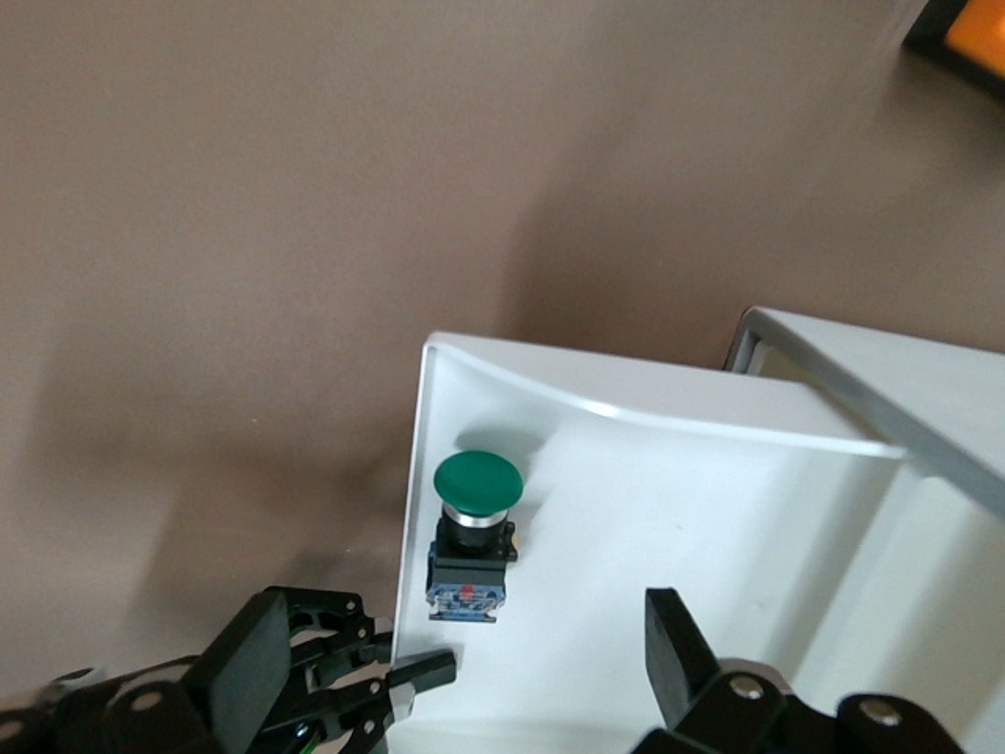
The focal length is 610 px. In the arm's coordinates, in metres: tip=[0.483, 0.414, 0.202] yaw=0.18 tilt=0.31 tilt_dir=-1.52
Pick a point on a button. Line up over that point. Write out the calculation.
Button: at (470, 531)
Spot straight below the gripper: (487, 425)
Gap right in the image ≈ -0.007 m
Gap up in the image ≈ -0.037 m
Image right, in the arm's axes = (cos(yaw), sin(yaw)) = (cos(0.18), sin(0.18)) = (0.984, 0.179)
Image up, in the arm's axes = (-sin(yaw), cos(yaw)) = (-0.179, 0.984)
Move = gap right × image right + gap up × image up = -0.007 × (0.984, 0.179) + (-0.037) × (-0.179, 0.984) = (0.000, -0.038) m
Goal = tip + move = (0.483, 0.414) + (0.000, -0.038) = (0.483, 0.376) m
Distance to move = √(0.000² + (-0.038)²) = 0.038 m
Lined up before moving (within 0.02 m)? 0.038 ≥ 0.02, so no
